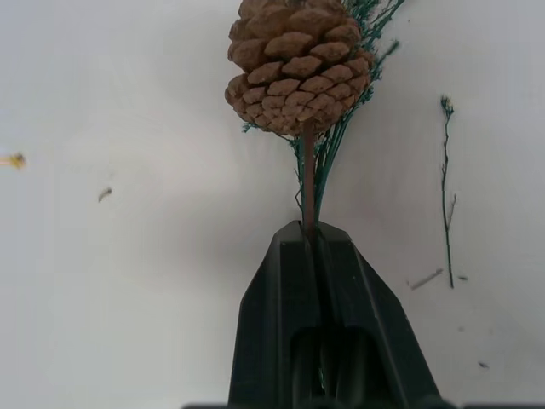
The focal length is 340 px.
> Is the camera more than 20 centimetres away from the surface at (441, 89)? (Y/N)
N.
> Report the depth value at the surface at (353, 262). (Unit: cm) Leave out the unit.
7.3
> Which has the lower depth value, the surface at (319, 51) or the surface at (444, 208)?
surface at (319, 51)
